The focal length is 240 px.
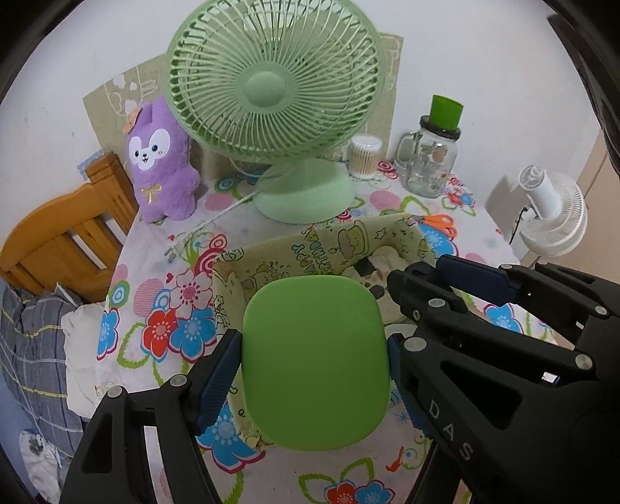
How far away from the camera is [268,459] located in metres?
0.18

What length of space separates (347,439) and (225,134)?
0.26 metres

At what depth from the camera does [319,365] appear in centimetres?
10.5

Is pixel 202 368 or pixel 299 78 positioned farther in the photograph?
pixel 299 78

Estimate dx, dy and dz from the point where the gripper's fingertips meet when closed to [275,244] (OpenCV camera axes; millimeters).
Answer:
(-32, -58, 74)

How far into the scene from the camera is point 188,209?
36.3cm

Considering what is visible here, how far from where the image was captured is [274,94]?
0.517ft

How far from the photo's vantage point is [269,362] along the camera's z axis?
0.347 feet

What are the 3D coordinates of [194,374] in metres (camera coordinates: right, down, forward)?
(-0.045, 0.040, 0.077)

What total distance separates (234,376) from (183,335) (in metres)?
0.20

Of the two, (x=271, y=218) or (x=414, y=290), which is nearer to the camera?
(x=414, y=290)

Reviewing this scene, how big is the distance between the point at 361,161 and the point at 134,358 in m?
0.47

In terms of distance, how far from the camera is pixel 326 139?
230 mm

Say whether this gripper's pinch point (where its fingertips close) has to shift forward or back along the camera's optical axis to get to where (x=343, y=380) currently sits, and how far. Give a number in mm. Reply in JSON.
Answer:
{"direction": "back", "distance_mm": 30}

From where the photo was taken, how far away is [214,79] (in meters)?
0.14

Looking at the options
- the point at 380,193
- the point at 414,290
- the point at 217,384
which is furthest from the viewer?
the point at 380,193

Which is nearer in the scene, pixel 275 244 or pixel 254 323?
pixel 254 323

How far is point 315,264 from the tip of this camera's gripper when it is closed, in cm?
11.5

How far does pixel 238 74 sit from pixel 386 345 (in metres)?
0.22

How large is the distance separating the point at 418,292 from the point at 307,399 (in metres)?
0.07

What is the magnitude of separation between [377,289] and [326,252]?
0.06m

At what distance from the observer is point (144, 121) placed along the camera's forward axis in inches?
10.18

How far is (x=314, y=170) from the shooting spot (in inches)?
15.42

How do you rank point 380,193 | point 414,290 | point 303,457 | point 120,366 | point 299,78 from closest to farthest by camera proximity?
point 414,290 → point 299,78 → point 303,457 → point 120,366 → point 380,193

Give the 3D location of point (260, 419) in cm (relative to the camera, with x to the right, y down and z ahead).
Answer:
(-2.5, 6.9, 9.3)

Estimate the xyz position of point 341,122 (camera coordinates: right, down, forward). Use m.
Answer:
(0.029, -0.148, 0.203)

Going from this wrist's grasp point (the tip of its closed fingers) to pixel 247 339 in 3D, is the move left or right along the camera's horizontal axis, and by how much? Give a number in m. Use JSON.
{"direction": "left", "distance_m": 0.032}
